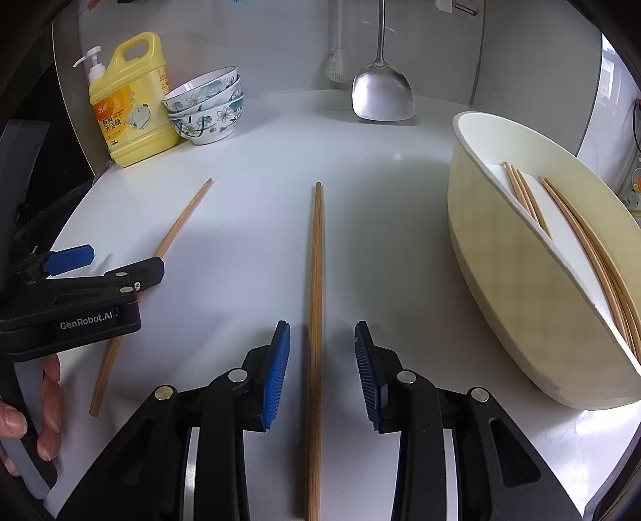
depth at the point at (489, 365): 4 inches
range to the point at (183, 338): 5 inches
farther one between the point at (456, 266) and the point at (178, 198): the point at (178, 198)
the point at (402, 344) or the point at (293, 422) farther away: the point at (402, 344)
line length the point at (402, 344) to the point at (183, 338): 5 inches
